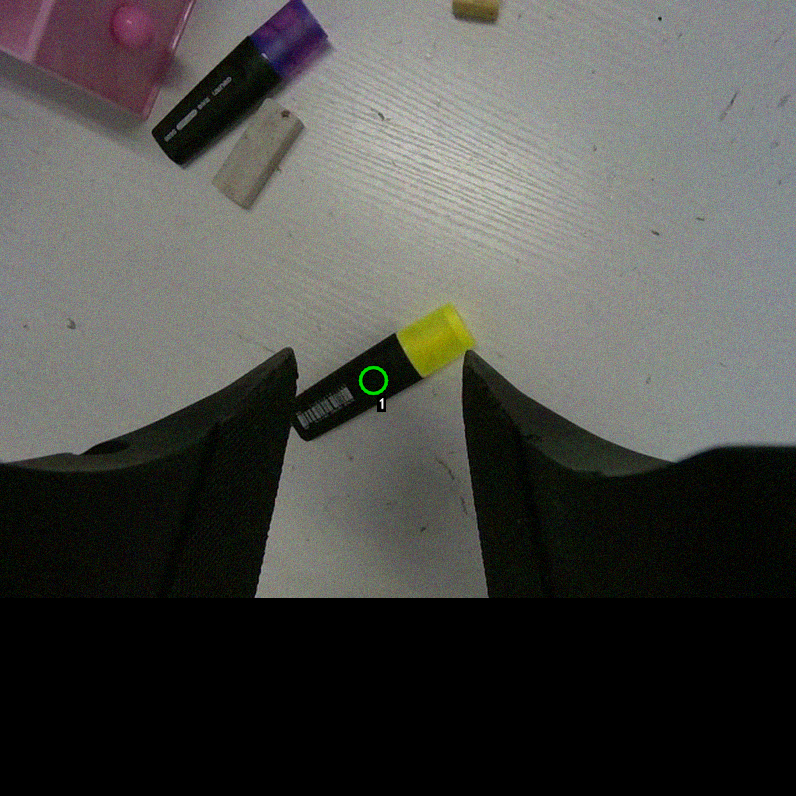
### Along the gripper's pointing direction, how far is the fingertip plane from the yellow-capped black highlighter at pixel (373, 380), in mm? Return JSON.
{"estimate_mm": 46}

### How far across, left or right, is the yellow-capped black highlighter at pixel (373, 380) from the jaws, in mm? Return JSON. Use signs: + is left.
{"left_mm": 6}

